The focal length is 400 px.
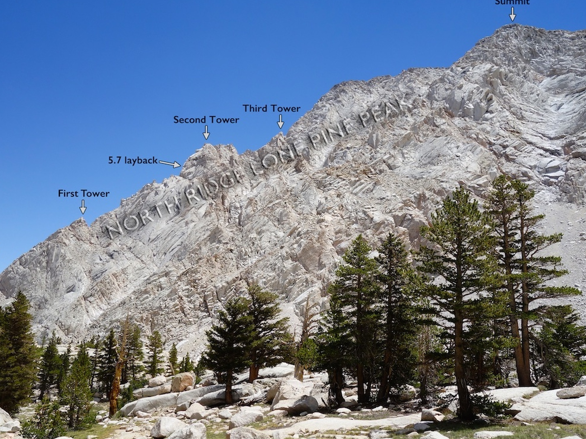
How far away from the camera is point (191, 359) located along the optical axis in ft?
241

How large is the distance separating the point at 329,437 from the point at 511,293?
1527cm

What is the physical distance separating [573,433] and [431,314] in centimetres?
733

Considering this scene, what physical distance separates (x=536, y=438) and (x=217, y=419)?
16.2 m

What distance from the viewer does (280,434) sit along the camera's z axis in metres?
15.8

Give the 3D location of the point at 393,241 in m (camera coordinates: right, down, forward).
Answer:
(6.69, 1.51, 26.68)

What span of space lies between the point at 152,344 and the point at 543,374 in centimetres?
4919

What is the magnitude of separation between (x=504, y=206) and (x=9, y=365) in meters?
39.7

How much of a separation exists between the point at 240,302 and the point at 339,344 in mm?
11268

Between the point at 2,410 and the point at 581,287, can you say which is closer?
the point at 2,410

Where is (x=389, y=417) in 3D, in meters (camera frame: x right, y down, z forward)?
(4.55, 9.42, 18.94)

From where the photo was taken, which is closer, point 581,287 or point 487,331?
point 487,331

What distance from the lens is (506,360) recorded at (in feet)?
96.5

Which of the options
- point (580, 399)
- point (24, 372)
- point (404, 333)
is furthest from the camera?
point (24, 372)

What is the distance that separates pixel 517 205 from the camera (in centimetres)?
2560

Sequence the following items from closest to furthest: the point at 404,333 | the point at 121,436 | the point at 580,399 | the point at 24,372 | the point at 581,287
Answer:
the point at 580,399 < the point at 121,436 < the point at 404,333 < the point at 24,372 < the point at 581,287

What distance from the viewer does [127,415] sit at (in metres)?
29.3

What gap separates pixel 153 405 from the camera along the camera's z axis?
30.3 m

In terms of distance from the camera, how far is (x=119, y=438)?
20099 mm

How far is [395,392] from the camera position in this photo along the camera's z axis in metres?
26.1

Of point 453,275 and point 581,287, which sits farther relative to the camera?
point 581,287

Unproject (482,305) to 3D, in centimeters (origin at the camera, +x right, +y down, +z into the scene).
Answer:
(837, 381, 1767)

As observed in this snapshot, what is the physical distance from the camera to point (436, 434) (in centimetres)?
1346
